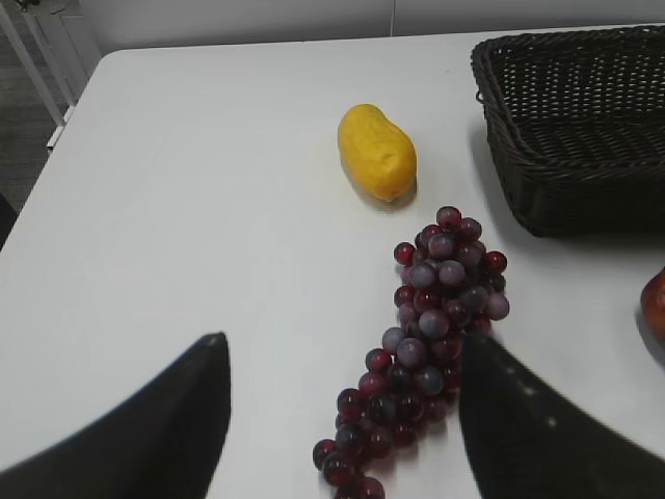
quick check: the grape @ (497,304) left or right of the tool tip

right

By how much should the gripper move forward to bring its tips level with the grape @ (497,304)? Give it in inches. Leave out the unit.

7.8

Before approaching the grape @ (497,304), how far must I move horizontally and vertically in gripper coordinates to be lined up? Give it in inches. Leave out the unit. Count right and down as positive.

[4.1, 3.6]

